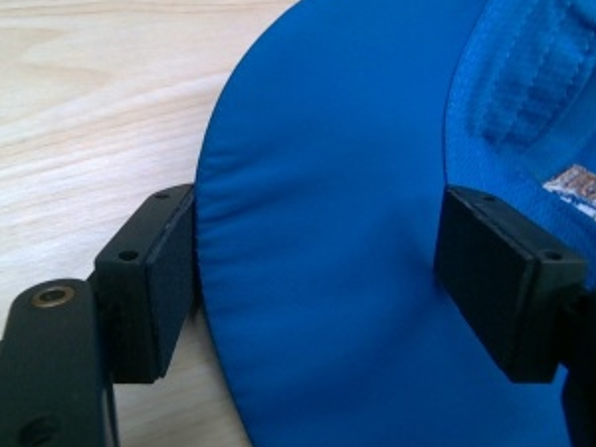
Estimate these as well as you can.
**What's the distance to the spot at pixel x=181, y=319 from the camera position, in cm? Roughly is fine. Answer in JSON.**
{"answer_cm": 8}

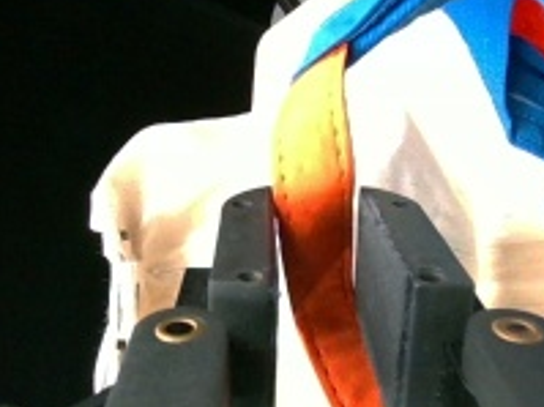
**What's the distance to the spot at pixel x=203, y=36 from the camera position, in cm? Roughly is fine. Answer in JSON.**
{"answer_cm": 149}

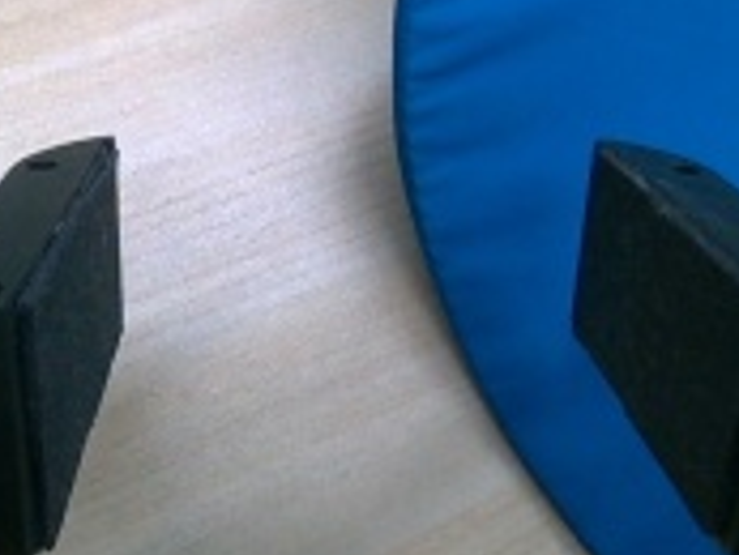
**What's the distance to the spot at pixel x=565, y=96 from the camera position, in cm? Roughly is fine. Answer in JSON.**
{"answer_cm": 13}

